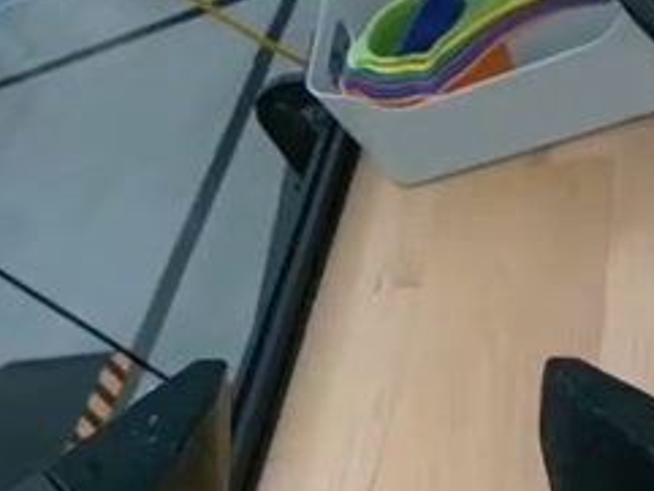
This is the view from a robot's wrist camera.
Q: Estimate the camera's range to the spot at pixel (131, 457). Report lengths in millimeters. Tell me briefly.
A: 77 mm, roughly.
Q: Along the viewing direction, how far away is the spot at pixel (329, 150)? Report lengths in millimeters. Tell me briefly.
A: 530 mm or so.
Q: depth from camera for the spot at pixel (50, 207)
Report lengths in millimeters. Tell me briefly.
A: The depth is 2578 mm.
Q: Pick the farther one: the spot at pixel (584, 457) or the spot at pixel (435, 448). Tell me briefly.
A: The farther one is the spot at pixel (435, 448).
